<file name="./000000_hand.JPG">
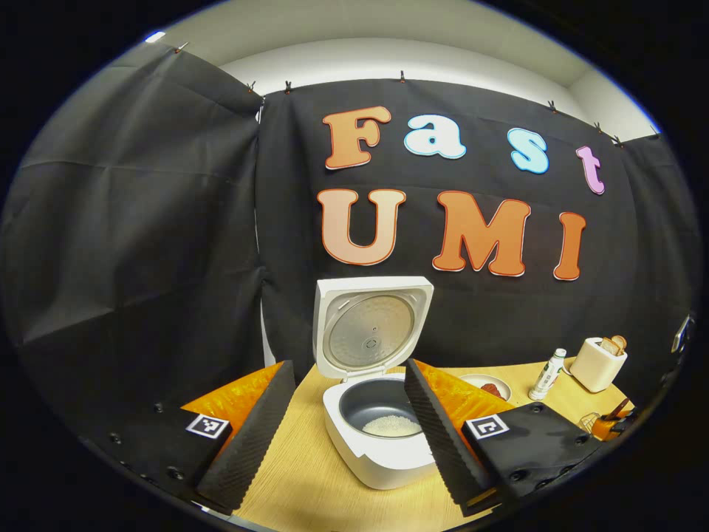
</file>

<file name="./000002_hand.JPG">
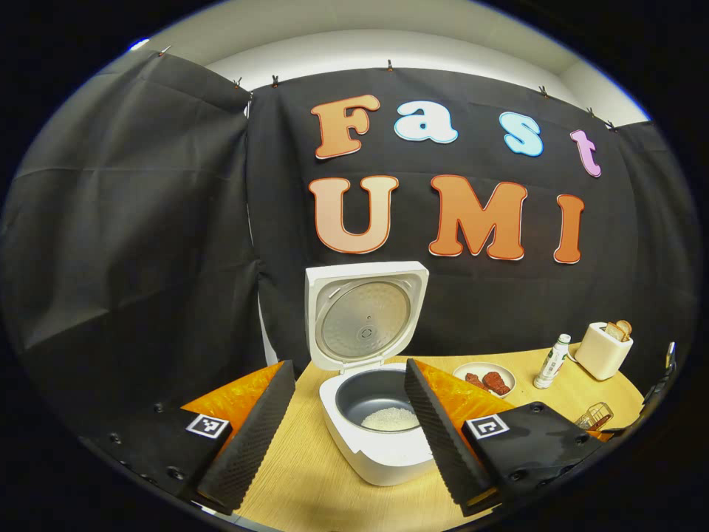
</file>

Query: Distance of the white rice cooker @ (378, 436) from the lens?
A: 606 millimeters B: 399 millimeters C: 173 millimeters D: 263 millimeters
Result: D
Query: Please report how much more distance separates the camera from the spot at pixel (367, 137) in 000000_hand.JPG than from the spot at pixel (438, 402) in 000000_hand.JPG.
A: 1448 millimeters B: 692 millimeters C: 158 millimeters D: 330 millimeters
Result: B
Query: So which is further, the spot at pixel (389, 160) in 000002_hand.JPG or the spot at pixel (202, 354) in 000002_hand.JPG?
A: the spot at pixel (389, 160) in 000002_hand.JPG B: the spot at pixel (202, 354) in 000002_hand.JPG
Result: A
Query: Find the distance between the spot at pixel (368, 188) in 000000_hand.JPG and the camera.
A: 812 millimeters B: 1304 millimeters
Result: A
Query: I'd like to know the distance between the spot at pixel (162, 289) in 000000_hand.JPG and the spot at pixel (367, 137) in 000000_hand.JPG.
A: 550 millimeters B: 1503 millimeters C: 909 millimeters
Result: C
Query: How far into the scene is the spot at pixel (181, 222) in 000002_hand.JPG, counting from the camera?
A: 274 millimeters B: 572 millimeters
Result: B
